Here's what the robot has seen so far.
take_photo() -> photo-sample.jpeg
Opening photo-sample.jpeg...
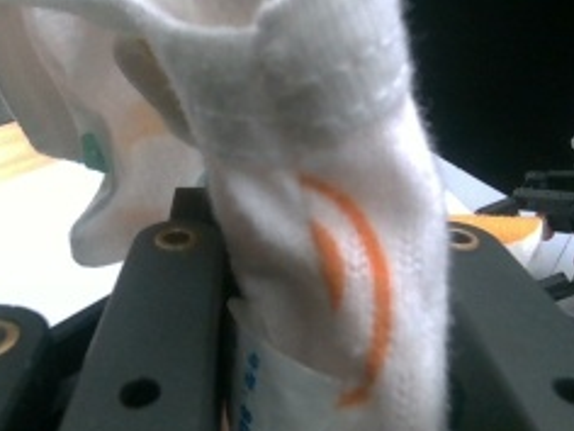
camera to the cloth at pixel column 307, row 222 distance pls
6.2 cm.

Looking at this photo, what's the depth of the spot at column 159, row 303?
6.7 cm.

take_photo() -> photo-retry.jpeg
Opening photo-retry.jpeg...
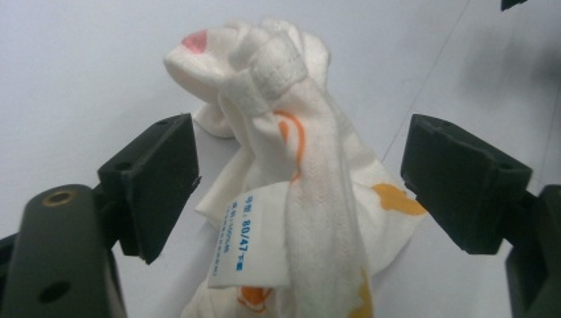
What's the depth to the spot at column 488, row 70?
22.8 cm.

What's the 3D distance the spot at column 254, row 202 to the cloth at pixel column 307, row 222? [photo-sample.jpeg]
0.8 cm.

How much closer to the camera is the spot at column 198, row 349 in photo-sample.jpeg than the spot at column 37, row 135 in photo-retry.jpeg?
9.4 cm.

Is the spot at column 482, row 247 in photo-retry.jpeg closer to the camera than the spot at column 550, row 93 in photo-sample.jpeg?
Yes.

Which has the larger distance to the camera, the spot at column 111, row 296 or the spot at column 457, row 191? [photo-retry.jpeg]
The spot at column 457, row 191.

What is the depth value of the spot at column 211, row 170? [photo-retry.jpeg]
15.8 cm.

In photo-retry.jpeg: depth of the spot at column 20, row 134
15.4 cm.

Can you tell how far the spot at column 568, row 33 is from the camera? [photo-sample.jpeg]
96.2 cm.

